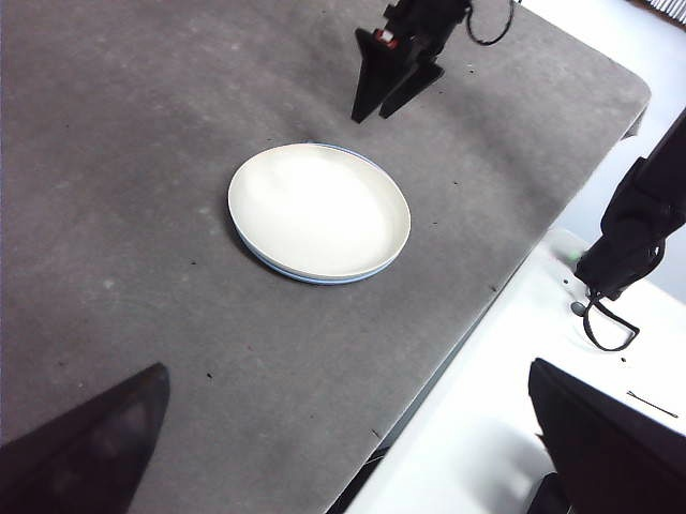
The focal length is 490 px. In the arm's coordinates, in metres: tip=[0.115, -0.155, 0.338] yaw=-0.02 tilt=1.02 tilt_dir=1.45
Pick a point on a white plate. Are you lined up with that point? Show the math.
White plate: at (318, 209)
Going straight down, the gripper lands: below the picture
Gap right in the picture ≈ 0.006 m
Gap up in the picture ≈ 0.334 m
Picture right, in the arm's axes = (cos(yaw), sin(yaw)) = (cos(-0.02), sin(-0.02)) = (1.000, -0.020)
Picture up, in the arm's axes = (-sin(yaw), cos(yaw)) = (0.020, 1.000)
Move = gap right × picture right + gap up × picture up = 0.006 × (1.000, -0.020) + 0.334 × (0.020, 1.000) = (0.013, 0.334) m
New position = tip + move = (0.115, -0.155) + (0.013, 0.334) = (0.128, 0.179) m
Distance to move = √(0.013² + 0.334²) = 0.334 m
Lined up (within 0.02 m)? 0.334 ≥ 0.02, so no
